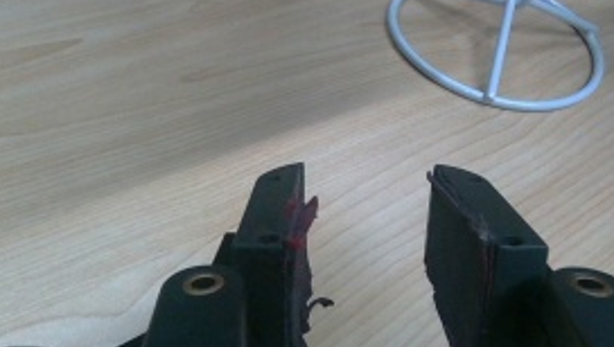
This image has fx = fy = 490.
| the spot at [217, 188] camera distance | 21.6 cm. |
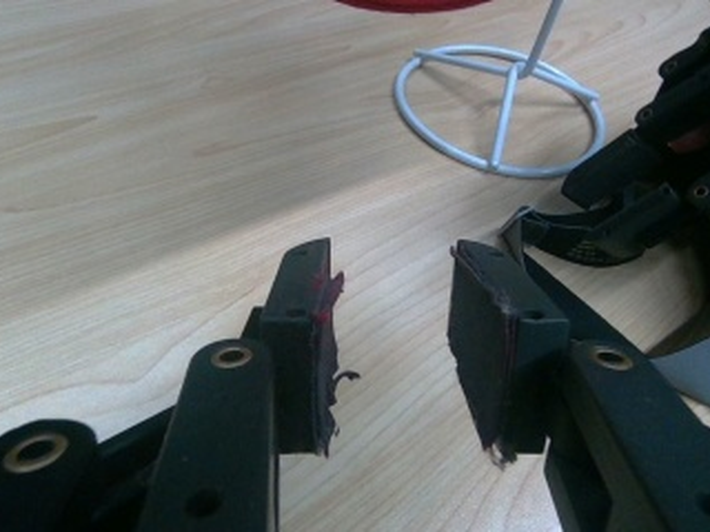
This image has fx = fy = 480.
| the spot at [591, 357] camera distance | 7.1 cm. |
